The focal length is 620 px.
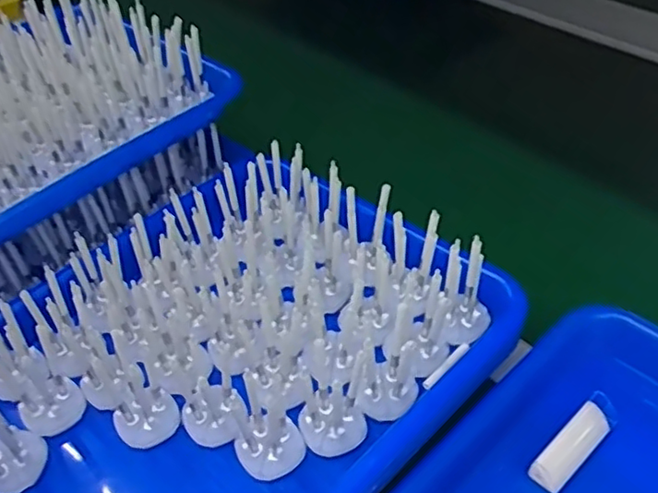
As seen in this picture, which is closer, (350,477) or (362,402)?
(350,477)

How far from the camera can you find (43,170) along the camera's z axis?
1.439 feet

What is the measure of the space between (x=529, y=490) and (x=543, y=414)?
0.166 ft

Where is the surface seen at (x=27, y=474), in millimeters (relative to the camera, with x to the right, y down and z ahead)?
(-164, 124, 310)

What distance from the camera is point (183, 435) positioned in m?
0.337

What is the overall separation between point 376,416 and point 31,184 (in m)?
0.280

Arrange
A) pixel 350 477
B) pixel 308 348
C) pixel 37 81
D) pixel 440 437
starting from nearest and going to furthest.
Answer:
1. pixel 350 477
2. pixel 440 437
3. pixel 308 348
4. pixel 37 81

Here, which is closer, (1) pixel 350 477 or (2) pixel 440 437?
(1) pixel 350 477

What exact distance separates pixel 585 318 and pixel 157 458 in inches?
10.71

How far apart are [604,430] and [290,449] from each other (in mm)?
181

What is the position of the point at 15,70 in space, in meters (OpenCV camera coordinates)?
(-0.237, -0.130, 0.468)

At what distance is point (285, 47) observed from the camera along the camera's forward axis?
2.621 feet

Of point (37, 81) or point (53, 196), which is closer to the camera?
point (53, 196)

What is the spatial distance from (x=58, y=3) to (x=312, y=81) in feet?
1.128

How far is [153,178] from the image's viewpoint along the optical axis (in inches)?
20.81

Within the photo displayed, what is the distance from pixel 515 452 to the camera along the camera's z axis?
1.167 feet

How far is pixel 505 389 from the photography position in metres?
0.362

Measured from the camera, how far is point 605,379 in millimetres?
382

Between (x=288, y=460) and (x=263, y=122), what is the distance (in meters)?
0.562

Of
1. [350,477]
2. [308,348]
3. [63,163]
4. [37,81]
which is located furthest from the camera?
[37,81]

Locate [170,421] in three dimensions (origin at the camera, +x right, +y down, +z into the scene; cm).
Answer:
(-9.2, 10.1, 33.9)

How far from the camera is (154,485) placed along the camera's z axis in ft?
1.065

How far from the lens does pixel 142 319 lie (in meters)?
0.381
